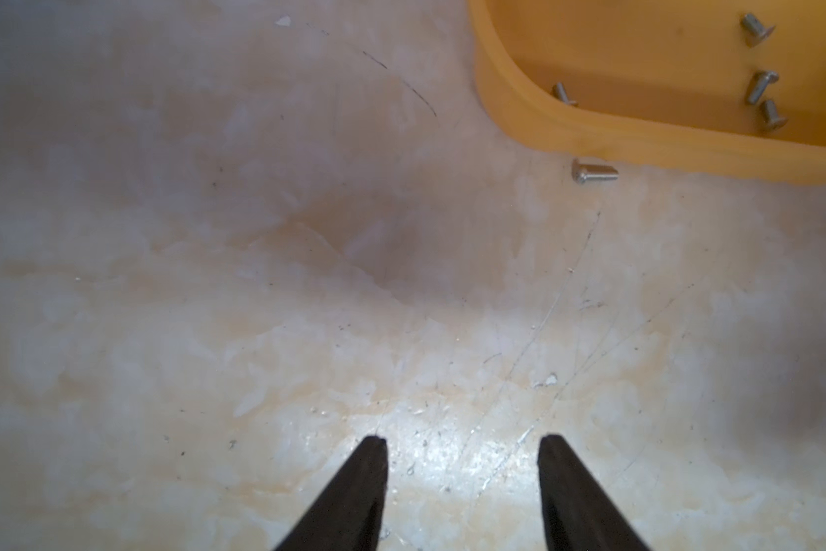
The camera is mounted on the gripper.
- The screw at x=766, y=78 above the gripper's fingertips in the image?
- yes
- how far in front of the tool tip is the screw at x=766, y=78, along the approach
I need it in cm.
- 14.3 cm
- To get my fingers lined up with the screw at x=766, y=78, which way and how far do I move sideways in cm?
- 16.8 cm to the right
